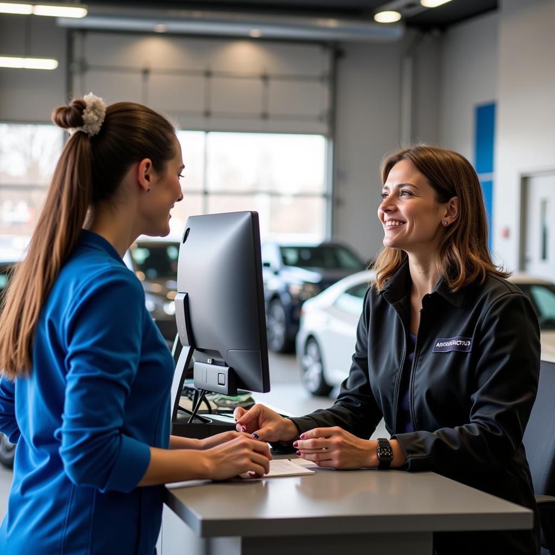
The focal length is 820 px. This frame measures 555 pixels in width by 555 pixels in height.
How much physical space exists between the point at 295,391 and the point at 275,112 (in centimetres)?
808

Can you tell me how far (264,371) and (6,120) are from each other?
42.6ft

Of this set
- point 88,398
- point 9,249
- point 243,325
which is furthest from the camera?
point 9,249

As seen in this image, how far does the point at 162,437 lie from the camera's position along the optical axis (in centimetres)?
164

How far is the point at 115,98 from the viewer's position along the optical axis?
14055 mm

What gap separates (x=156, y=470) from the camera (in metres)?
1.54

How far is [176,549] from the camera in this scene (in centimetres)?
218

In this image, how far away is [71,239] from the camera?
1583 mm

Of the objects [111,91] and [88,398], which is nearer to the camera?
[88,398]

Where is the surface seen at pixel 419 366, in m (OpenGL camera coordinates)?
(0.39, -0.24, -2.25)

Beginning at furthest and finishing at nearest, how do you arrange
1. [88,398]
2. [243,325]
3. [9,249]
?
[9,249] > [243,325] > [88,398]

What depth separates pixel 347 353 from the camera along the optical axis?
266 inches

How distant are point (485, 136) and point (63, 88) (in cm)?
725

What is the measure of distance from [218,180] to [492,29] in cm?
539

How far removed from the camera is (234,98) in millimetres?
14695

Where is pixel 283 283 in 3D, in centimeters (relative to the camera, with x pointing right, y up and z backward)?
(7, -8, -1032)

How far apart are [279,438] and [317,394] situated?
17.8ft

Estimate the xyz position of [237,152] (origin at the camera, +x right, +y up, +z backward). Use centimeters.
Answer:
(-73, 227, -1489)

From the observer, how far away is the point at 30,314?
1.56m

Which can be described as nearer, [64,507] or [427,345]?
[64,507]

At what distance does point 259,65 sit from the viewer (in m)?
14.8

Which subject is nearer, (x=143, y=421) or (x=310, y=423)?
(x=143, y=421)

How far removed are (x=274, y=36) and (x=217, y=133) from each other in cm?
196
